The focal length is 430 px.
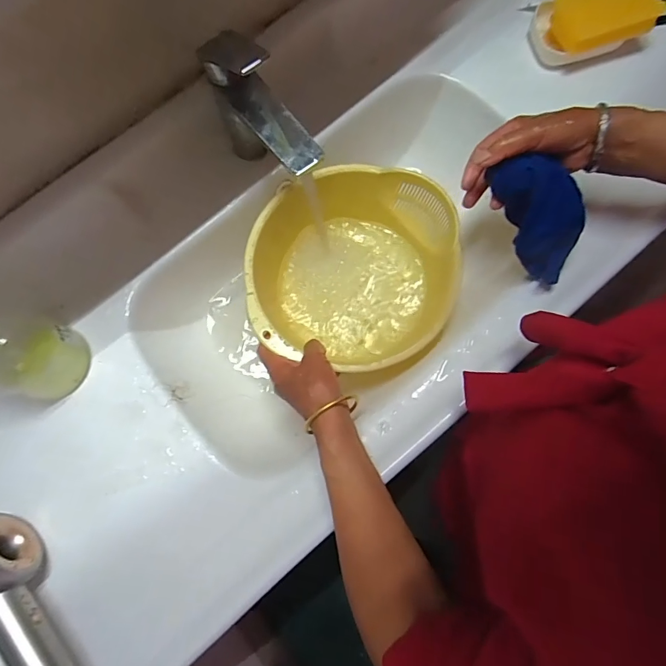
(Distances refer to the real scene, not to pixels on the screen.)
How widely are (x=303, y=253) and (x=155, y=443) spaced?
0.293m

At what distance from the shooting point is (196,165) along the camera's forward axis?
52.6cm

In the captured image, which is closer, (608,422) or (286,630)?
(608,422)

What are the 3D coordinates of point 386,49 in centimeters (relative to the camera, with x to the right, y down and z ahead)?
(7.2, -38.6, 59.0)

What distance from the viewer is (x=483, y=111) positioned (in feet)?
1.847

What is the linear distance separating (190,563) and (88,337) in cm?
27.7

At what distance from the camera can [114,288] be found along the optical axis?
545 mm

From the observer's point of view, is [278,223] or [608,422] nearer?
[608,422]

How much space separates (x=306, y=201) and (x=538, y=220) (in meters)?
0.259

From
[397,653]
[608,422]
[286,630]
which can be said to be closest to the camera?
[608,422]

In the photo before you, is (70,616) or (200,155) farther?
(200,155)

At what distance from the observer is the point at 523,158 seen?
0.411 m

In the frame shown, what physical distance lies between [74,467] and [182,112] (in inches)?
16.48

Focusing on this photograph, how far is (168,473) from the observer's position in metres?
0.470

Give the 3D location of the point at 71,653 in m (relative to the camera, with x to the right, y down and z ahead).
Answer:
(-0.244, 0.298, 0.404)

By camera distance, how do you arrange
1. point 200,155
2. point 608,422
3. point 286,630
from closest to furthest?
point 608,422, point 200,155, point 286,630

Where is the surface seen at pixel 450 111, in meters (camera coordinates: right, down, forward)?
(0.154, -0.290, 0.569)

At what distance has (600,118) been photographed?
1.290ft

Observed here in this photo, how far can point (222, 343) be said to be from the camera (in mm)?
607

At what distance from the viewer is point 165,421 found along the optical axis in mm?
487

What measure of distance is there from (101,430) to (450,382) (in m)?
0.394

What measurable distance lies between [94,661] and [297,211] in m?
0.506

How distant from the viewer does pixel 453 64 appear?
563 millimetres
